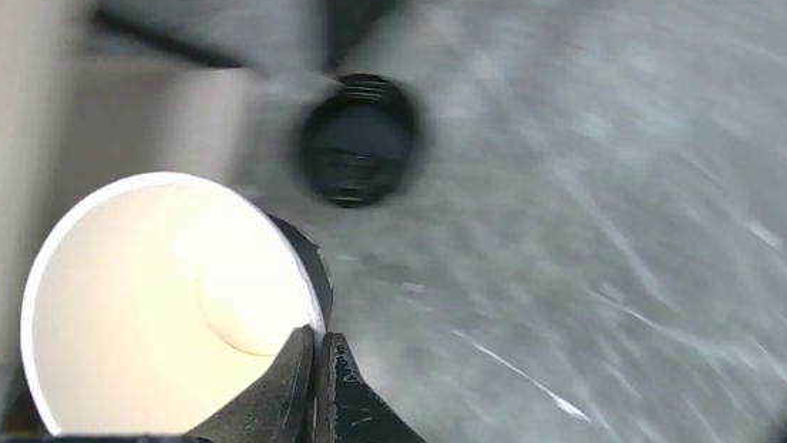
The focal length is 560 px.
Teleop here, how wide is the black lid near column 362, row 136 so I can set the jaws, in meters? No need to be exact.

Close to 0.08 m.

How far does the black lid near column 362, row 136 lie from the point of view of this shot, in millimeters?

Looks like 410 mm.

